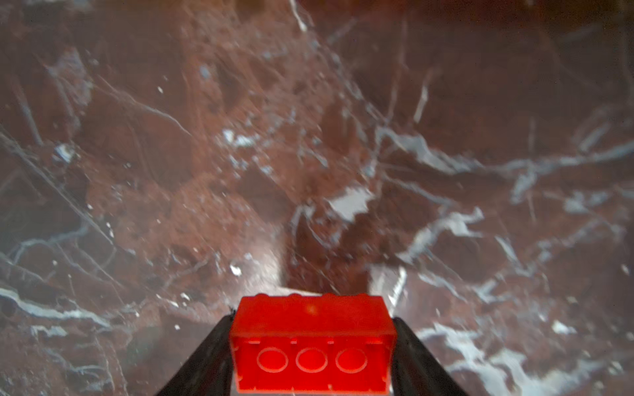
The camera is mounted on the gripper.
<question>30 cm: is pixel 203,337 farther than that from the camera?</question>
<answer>No.</answer>
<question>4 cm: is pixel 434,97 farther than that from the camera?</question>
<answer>Yes.</answer>
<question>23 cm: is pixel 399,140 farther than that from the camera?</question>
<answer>No.</answer>
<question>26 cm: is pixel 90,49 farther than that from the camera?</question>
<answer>No.</answer>
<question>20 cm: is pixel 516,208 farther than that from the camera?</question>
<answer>No.</answer>
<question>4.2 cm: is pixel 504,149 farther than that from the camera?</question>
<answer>Yes.</answer>
